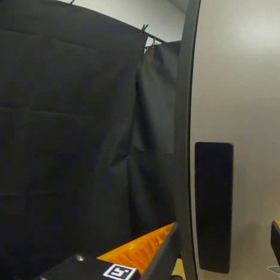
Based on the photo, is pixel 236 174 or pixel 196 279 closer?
pixel 236 174

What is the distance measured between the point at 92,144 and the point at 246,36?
0.618 meters

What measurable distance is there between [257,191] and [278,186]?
2.1cm

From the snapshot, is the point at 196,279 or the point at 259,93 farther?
the point at 196,279

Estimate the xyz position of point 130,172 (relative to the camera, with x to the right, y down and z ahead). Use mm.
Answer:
(-43, 145, 768)

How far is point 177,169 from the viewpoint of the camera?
0.622 ft

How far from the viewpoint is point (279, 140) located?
0.131 m

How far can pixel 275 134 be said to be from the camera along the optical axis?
0.437ft

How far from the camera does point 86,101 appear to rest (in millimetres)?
654

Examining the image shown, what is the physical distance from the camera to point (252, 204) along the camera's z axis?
0.148m

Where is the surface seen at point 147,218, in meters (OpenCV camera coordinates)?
(0.004, 0.349, 0.714)

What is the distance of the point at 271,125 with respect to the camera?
0.136 m

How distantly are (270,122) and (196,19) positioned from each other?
17.8cm

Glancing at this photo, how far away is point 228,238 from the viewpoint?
0.438 feet

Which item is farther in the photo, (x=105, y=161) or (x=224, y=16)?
(x=105, y=161)

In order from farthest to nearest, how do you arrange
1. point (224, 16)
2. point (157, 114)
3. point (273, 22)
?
point (157, 114) > point (224, 16) > point (273, 22)

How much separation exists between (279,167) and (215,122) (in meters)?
0.079

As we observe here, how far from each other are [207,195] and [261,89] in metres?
0.121

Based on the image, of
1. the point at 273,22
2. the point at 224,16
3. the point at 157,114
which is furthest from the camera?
the point at 157,114

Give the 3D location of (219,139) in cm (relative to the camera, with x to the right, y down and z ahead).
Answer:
(7.6, 0.0, 17.1)

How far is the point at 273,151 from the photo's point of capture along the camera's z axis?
135 millimetres

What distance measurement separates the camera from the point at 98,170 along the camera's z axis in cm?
70.0

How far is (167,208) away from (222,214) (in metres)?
0.553
